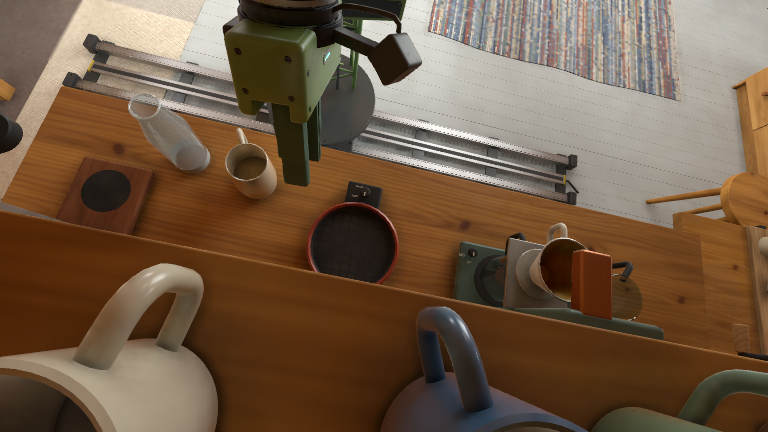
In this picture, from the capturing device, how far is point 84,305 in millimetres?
176

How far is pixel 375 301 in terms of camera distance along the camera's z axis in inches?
7.82

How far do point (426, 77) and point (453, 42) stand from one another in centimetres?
31.9

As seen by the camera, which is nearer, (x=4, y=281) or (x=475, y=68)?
(x=4, y=281)

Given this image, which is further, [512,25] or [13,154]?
[512,25]

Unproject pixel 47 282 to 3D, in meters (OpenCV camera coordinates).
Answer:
(-0.174, 0.034, 0.176)

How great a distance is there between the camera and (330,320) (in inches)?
7.56

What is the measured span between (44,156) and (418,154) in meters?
1.44

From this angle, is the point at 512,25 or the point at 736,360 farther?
the point at 512,25

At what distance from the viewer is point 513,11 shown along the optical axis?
2.19 metres

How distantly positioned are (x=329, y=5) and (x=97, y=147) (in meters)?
0.78

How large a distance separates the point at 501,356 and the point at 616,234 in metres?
0.86

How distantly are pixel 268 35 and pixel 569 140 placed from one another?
2.17 m

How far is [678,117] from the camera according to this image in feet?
7.16

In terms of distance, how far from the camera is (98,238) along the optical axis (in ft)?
0.61

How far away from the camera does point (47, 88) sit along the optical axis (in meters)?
1.62

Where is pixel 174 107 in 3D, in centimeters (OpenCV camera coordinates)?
(-101.6, -52.6, 165.6)

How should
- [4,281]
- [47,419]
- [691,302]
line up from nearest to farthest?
[47,419]
[4,281]
[691,302]

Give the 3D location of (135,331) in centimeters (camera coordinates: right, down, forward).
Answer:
(-12.8, 6.0, 17.6)

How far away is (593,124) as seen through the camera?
81.28 inches

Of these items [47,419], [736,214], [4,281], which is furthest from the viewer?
[736,214]

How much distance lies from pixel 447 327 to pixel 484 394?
25mm

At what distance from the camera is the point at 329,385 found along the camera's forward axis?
0.603 feet
